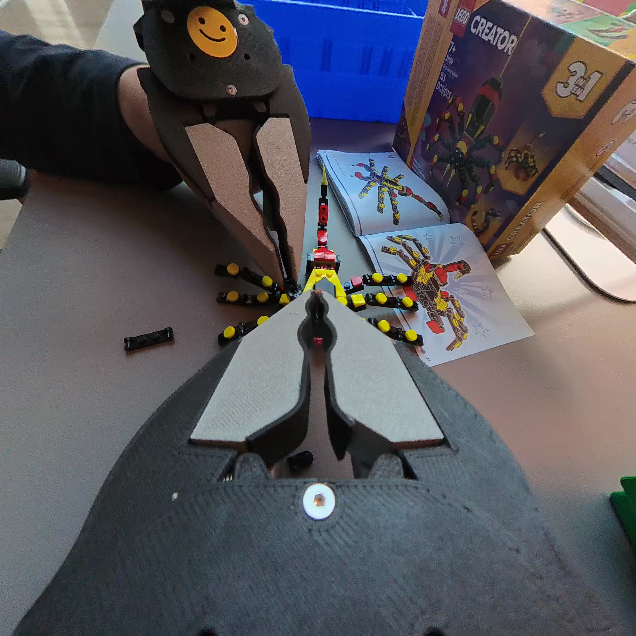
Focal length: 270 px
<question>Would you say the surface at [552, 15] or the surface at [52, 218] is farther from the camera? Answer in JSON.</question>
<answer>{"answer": "surface at [52, 218]"}</answer>
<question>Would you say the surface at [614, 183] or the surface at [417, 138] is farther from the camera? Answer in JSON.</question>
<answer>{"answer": "surface at [417, 138]"}</answer>
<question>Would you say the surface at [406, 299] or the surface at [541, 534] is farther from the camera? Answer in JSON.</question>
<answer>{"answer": "surface at [406, 299]"}</answer>
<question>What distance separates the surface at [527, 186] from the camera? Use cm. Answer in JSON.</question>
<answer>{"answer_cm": 18.8}</answer>
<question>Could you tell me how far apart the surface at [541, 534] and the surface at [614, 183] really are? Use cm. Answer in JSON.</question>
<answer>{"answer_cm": 26.6}</answer>
